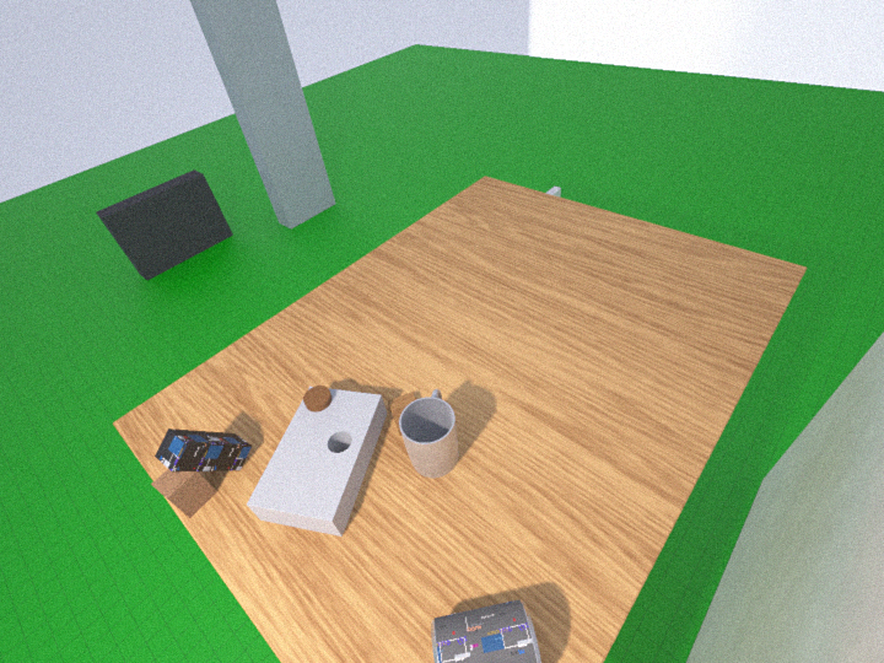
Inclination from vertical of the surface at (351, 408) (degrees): 90 deg
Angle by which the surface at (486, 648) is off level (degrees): 14 deg
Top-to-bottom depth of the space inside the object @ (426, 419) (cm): 9.5 centimetres
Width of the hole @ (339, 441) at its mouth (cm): 3.9 centimetres
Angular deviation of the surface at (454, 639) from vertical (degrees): 81 deg
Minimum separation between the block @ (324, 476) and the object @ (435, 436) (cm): 6.2 centimetres
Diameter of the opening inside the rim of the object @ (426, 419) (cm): 7.6 centimetres
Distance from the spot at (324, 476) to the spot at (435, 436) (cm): 18.4 centimetres
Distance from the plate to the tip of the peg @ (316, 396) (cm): 1.3 centimetres
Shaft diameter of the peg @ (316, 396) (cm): 4.5 centimetres
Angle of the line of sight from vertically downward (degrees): 46 deg
